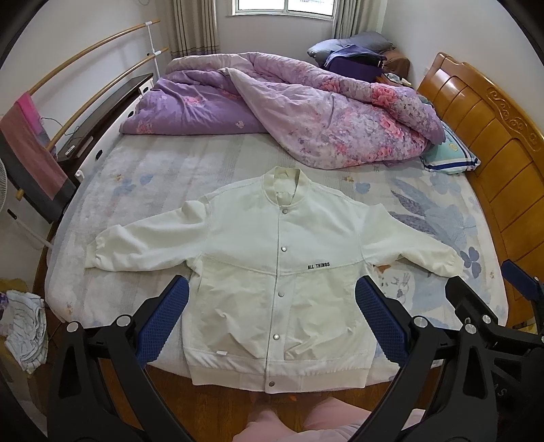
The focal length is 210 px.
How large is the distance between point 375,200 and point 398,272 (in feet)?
0.908

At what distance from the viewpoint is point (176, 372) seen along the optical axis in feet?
1.275

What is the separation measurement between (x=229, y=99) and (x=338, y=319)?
969 millimetres

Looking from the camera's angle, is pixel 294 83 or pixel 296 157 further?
pixel 294 83

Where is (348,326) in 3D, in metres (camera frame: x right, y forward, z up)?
(0.192, 0.452, -0.271)

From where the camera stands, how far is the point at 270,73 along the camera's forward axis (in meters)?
1.070

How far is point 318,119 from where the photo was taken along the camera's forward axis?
755mm

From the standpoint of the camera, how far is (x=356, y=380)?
385 millimetres

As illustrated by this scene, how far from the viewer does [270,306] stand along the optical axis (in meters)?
0.488

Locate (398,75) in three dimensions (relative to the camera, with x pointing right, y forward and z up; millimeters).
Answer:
(1317, 1492, 1495)

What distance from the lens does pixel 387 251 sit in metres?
0.547

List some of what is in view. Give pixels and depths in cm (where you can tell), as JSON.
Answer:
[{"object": "cream snap-front jacket", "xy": [275, 258], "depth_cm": 55.2}, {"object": "rumpled purple floral duvet", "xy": [305, 112], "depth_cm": 75.1}, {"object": "pink towel", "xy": [30, 149]}]

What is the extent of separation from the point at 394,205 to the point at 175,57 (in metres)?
3.382

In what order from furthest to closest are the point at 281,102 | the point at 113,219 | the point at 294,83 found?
the point at 294,83 > the point at 281,102 > the point at 113,219

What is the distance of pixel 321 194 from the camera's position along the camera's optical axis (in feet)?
2.229

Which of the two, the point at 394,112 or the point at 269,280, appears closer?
the point at 269,280

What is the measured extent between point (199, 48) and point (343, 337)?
3425 mm

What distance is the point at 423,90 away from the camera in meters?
1.090
